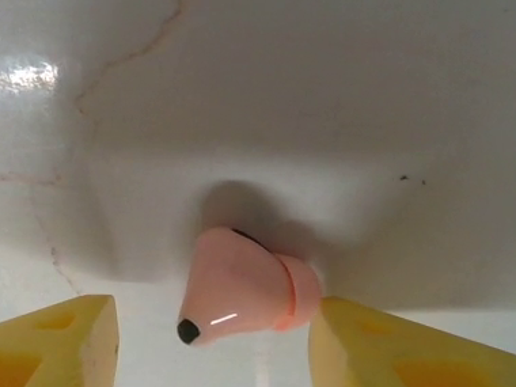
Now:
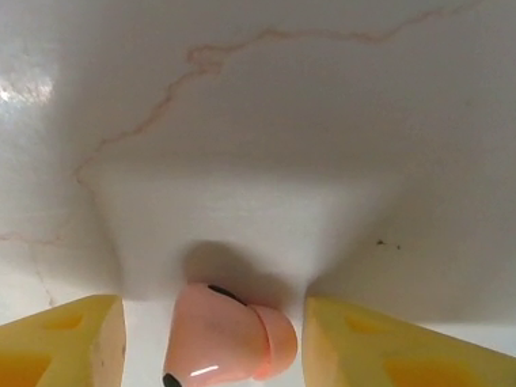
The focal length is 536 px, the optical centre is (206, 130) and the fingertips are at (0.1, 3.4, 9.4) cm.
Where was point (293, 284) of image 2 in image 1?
[320, 232]
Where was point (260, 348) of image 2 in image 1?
[283, 297]
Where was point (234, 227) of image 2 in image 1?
[257, 165]
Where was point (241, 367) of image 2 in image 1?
[262, 316]
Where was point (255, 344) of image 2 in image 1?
[279, 293]
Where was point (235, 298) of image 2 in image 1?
[259, 243]
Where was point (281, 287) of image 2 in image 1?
[307, 237]
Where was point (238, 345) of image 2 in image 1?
[260, 293]
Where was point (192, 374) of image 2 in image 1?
[210, 321]
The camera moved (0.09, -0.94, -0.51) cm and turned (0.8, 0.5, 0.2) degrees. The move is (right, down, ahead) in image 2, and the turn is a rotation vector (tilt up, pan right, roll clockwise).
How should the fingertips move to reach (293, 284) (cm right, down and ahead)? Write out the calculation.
Same point in image 1: (320, 232)
Lens distortion: small
Without the rotation = (320, 232) rotated by (-0.8, -0.5, -0.2) degrees = (316, 239)
Shift in y = 239 − 284 = -45 px
Pixels from centre = 239 − 130 = 109 px
Depth = (focal length × move down − pixels from centre × move ahead) ÷ shift = (536 × (-0.94) − 109 × (-0.51)) ÷ (-45) = (-503.84 − (-55.59)) ÷ (-45) = -448.25 ÷ (-45) = 10.0 cm
Right of the camera = (x − centre x) × depth ÷ focal length = (293 − 206) × 10.0 ÷ 536 = 1.6 cm
Down from the camera = (y − centre y) × depth ÷ focal length = (284 − 130) × 10.0 ÷ 536 = 2.9 cm
From the fingertips = (right, down, depth) − fingertips = (1.6, 2.9, 10.0) − (0.1, 3.4, 9.4) = (1.5, -0.5, 0.6) cm
If I closed now, would that point be between the fingertips? maybe
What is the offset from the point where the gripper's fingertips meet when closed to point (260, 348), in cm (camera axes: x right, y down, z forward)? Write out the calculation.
Same point in image 1: (283, 297)
Lens distortion: small
Without the rotation = (283, 297) rotated by (-0.8, -0.5, -0.2) degrees = (279, 305)
Shift in y = 305 − 348 = -43 px
Pixels from centre = 305 − 130 = 175 px
Depth = (focal length × move down − pixels from centre × move ahead) ÷ shift = (536 × (-0.94) − 175 × (-0.51)) ÷ (-43) = (-503.84 − (-89.25)) ÷ (-43) = -414.59 ÷ (-43) = 9.6 cm
Right of the camera = (x − centre x) × depth ÷ focal length = (260 − 206) × 9.6 ÷ 536 = 1.0 cm
Down from the camera = (y − centre y) × depth ÷ focal length = (348 − 130) × 9.6 ÷ 536 = 3.9 cm
From the fingertips = (right, down, depth) − fingertips = (1.0, 3.9, 9.6) − (0.1, 3.4, 9.4) = (0.9, 0.5, 0.2) cm
If I closed now, would that point be between the fingertips? yes
